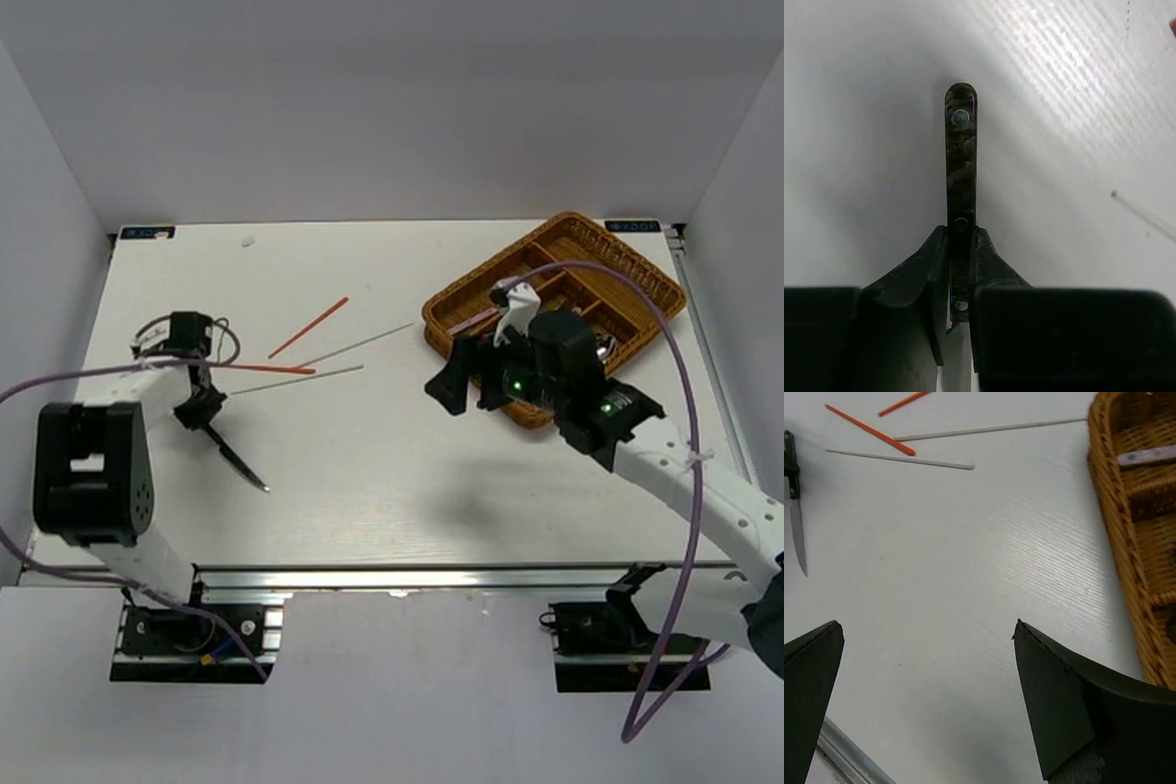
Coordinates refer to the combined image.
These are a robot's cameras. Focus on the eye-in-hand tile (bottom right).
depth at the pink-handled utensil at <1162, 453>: 285 mm
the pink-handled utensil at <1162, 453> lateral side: Right
